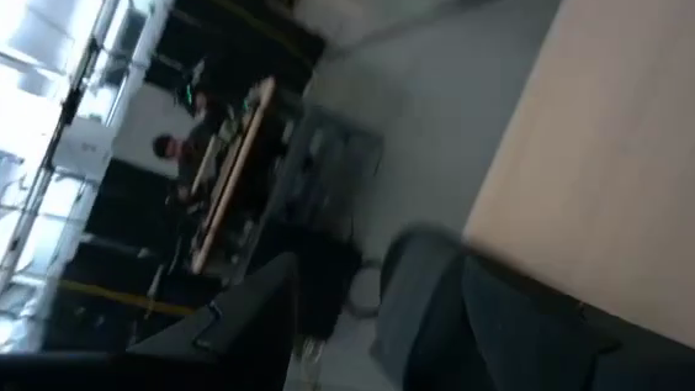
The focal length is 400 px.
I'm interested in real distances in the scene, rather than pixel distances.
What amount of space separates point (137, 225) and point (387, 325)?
3.977 m

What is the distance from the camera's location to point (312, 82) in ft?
14.597

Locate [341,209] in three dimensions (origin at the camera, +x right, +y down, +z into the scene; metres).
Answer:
(-0.039, 0.095, 2.774)

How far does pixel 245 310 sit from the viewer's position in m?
0.071

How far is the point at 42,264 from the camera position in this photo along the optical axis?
3.524 m

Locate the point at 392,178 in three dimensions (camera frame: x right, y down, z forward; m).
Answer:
(0.264, -0.100, 2.356)

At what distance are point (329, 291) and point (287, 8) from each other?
3748 mm

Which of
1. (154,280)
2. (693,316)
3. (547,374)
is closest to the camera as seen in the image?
(547,374)

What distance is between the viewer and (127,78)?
3.805 meters

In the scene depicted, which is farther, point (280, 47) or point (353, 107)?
point (280, 47)

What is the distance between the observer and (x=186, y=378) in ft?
0.152

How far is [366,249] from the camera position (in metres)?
2.302

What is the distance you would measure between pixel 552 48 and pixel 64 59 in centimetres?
465.0

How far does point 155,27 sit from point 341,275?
325.9 cm

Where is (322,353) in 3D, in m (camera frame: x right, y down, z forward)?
(-0.143, 0.890, 2.224)

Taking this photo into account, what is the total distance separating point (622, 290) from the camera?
187 millimetres

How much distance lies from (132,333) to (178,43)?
9.198ft

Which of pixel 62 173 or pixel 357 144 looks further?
pixel 62 173

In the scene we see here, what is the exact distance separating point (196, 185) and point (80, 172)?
1625 millimetres

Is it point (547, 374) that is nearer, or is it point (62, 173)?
point (547, 374)

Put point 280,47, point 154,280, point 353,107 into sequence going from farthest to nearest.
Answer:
point 280,47 → point 353,107 → point 154,280

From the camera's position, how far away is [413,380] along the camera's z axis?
20.9 cm

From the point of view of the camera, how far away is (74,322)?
250.2 cm
